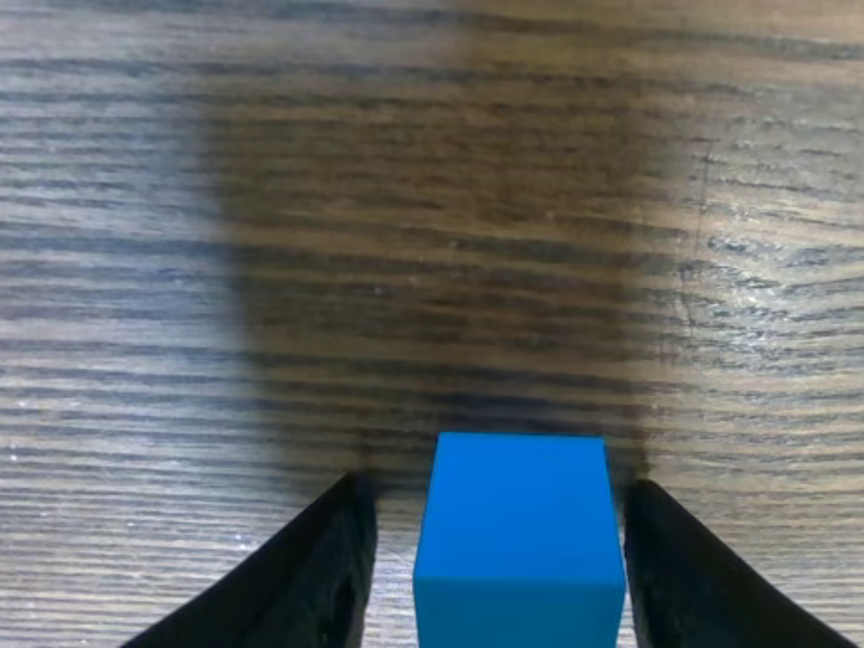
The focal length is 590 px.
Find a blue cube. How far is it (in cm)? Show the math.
Position in the image: (521, 578)
Edges: (420, 540), (618, 540)
Apparent size = 618 - 420 = 198 px
Physical size ≈ 2.5 cm
Depth = focal length × physical size / apparent size = 590 × 2.5 / 198 = 7.4 cm
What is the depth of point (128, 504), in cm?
10.2
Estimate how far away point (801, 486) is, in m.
0.095
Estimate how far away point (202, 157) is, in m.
0.072
